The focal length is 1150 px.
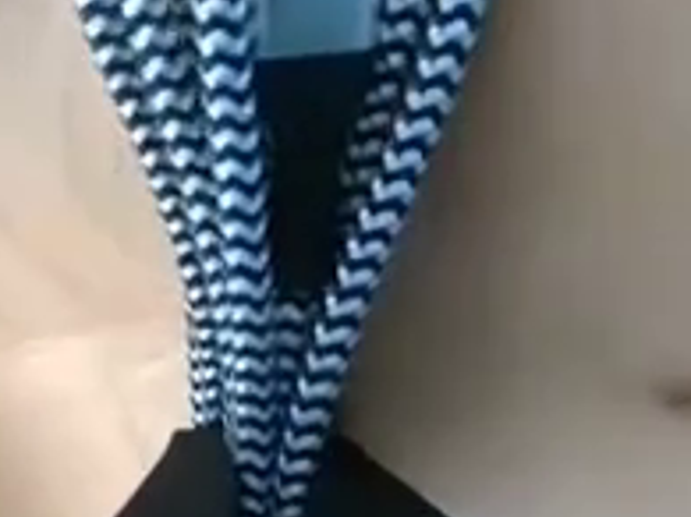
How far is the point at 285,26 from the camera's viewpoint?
84 mm

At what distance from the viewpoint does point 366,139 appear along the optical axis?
0.087 m

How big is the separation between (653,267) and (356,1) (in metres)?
0.030

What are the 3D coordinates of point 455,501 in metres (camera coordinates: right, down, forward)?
(0.010, 0.022, 0.107)

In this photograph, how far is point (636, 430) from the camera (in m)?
0.098

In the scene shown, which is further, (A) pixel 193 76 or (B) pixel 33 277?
(B) pixel 33 277

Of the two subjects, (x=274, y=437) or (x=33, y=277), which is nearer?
(x=274, y=437)

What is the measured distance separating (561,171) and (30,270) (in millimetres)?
55

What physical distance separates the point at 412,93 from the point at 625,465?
0.120 feet

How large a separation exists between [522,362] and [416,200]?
0.016 meters

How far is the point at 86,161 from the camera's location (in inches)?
4.22

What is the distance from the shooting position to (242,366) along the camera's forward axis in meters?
0.091

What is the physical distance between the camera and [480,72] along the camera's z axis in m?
0.090

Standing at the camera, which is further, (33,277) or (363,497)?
(33,277)

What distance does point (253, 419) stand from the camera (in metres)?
0.093

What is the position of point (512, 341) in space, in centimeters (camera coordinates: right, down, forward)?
(1.3, 0.7, 9.8)

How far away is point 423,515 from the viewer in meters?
0.088

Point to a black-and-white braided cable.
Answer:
(267, 168)
